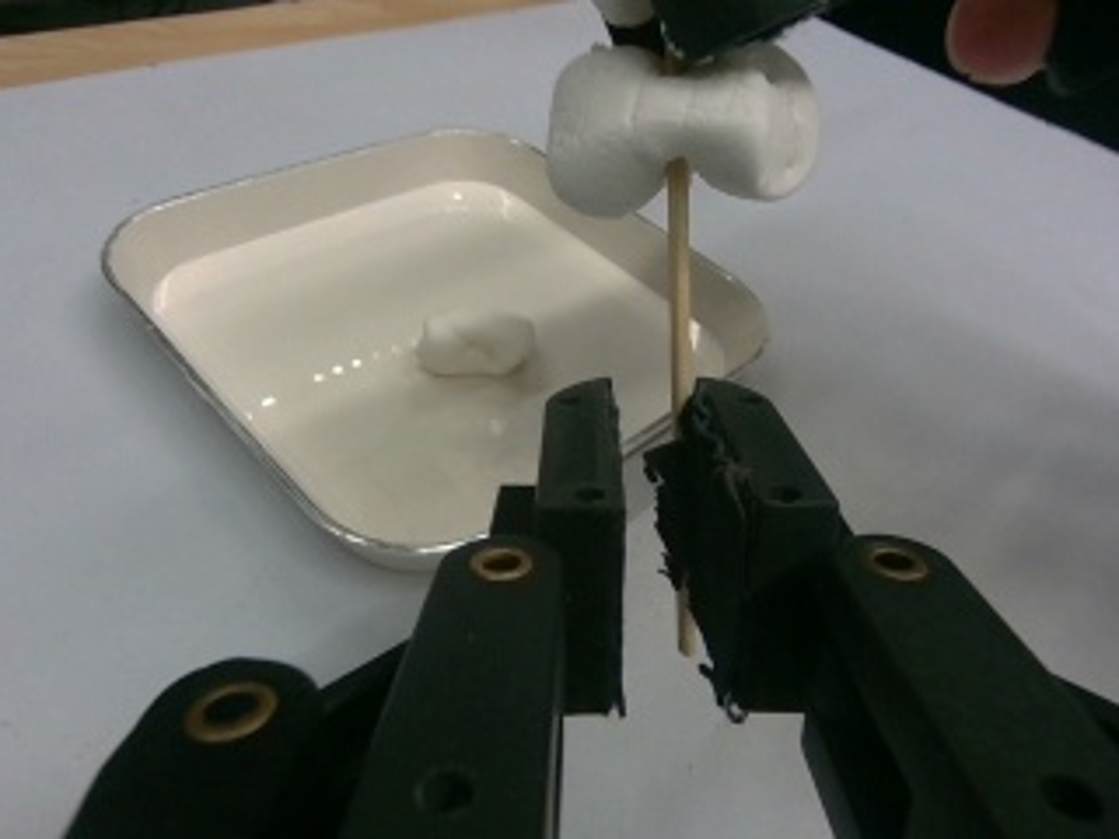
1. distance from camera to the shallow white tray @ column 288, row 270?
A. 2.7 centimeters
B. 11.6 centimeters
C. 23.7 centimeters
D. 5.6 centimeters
C. 23.7 centimeters
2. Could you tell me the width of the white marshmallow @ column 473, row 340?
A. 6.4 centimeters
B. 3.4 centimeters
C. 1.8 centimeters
C. 1.8 centimeters
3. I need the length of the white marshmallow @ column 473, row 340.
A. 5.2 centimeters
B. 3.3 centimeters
B. 3.3 centimeters
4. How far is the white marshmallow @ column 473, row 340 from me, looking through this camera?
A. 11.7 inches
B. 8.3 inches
B. 8.3 inches
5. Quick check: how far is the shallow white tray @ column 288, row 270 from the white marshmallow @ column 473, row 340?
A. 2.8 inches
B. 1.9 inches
A. 2.8 inches
